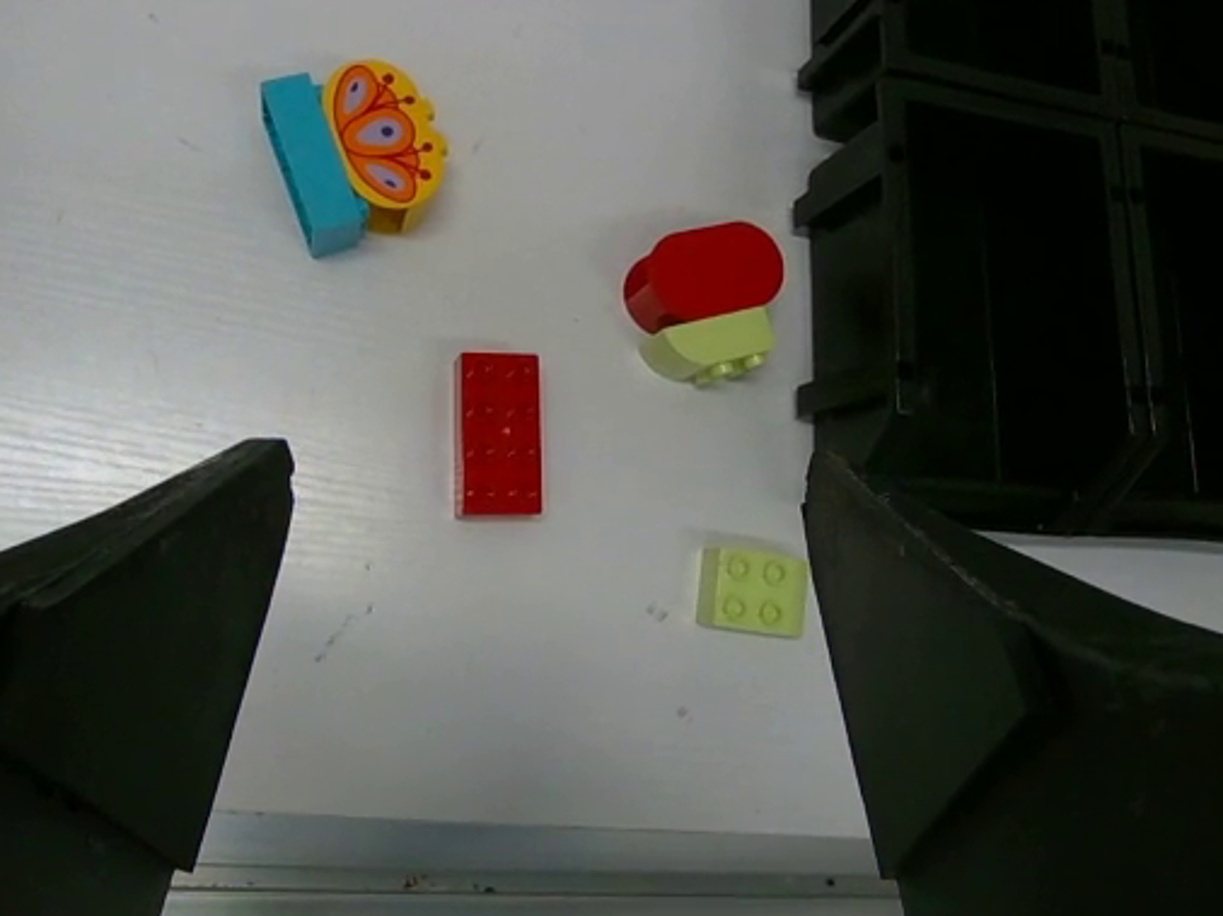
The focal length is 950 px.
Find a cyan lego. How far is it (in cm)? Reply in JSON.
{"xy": [329, 213], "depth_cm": 35.5}
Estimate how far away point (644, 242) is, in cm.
42.4
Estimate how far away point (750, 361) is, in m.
0.396
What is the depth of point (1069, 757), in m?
0.069
